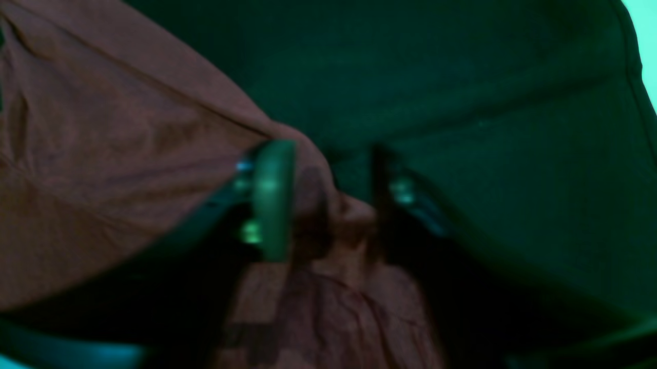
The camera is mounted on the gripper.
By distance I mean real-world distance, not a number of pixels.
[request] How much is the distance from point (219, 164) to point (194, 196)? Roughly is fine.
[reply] approx 2 centimeters
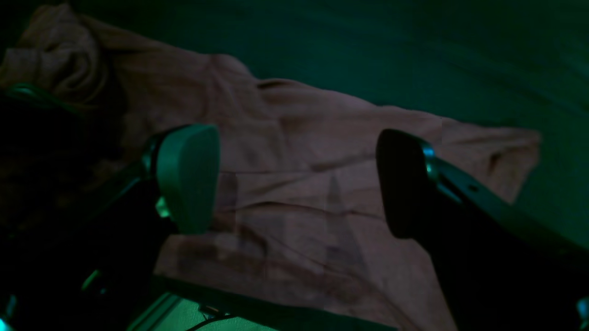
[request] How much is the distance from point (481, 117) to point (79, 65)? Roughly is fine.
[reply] approx 36 centimeters
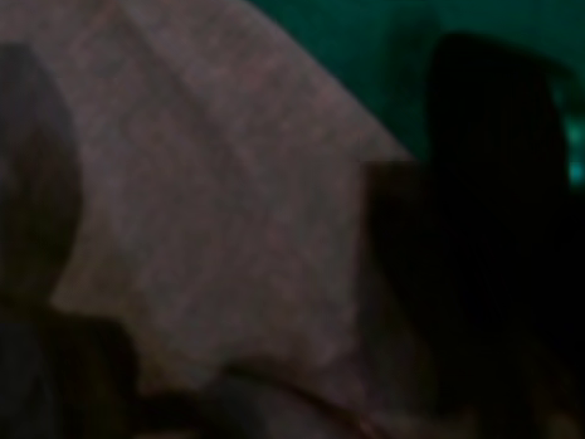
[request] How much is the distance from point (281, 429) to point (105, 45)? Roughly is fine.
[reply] approx 7 centimeters
